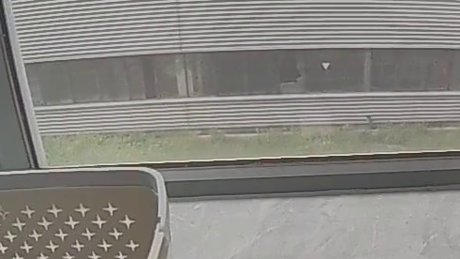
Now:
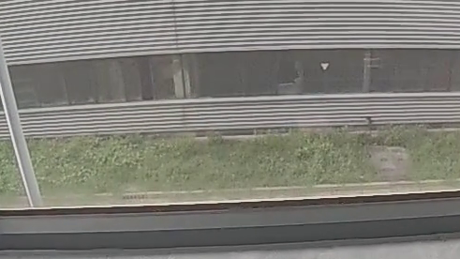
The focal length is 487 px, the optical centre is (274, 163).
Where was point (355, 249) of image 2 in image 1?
[358, 197]
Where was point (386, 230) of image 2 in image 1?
[384, 182]
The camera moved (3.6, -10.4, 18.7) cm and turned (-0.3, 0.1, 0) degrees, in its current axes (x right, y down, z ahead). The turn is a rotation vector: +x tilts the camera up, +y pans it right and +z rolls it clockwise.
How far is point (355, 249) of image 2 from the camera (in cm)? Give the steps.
Match in image 1: (358, 197)
Lens distortion: small
Without the rotation = (358, 197) rotated by (0.3, -0.1, 0) degrees = (357, 194)
Shift in y = 194 - 249 = -55 px
Pixels from centre = 194 - 163 = 31 px
Depth = (focal length * move down - pixels from centre * move ahead) / shift = (487 * (-10.4) - 31 * 18.7) / (-55) = (-5064.8 - 579.7) / (-55) = -5644.5 / (-55) = 102.6 cm
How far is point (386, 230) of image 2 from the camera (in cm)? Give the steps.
Match in image 1: (384, 182)
Lens distortion: small
Without the rotation = (384, 182) rotated by (0.3, -0.1, 0) degrees = (383, 179)
Shift in y = 179 - 230 = -51 px
Pixels from centre = 179 - 163 = 16 px
Depth = (focal length * move down - pixels from centre * move ahead) / shift = (487 * (-10.4) - 16 * 18.7) / (-51) = (-5064.8 - 299.2) / (-51) = -5364 / (-51) = 105.2 cm
